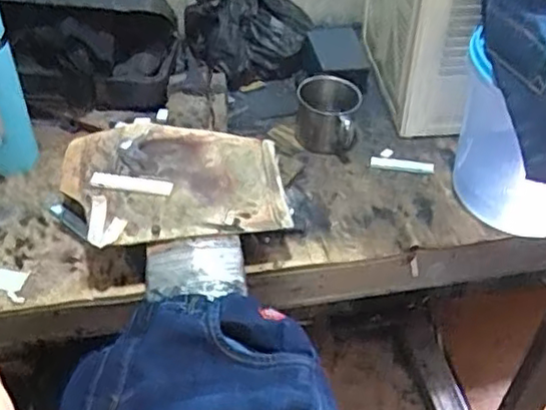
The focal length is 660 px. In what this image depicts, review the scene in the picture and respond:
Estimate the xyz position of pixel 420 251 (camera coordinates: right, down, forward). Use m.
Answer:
(0.171, 0.053, 0.756)

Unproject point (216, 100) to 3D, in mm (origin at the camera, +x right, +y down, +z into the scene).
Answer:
(-74, -138, 872)

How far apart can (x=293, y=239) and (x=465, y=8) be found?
34.2 cm

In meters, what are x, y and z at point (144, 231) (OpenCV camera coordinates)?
(-0.132, 0.027, 0.683)

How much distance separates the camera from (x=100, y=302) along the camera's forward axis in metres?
0.703

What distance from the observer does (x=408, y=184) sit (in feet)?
2.737

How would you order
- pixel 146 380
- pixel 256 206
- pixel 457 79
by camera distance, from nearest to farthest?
pixel 146 380
pixel 256 206
pixel 457 79

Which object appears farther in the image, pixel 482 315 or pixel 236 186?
pixel 482 315

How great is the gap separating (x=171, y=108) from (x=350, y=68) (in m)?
0.267

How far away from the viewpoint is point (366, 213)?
31.52 inches

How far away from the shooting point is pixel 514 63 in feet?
2.058

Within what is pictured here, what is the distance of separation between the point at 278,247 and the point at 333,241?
0.209 ft

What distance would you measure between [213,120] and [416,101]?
28.2 centimetres

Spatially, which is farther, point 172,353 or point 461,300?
point 461,300

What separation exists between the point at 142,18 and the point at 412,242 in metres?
0.436

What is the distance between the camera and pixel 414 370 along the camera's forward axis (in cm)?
152.5

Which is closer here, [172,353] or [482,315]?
[172,353]

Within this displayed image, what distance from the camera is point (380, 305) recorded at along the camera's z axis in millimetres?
1547

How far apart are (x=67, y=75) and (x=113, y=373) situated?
45.8 centimetres

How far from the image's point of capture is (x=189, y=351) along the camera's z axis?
556 mm

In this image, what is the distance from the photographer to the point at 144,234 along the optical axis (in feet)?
2.238

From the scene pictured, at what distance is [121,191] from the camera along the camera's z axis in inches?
28.33

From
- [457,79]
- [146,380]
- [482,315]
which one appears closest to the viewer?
[146,380]
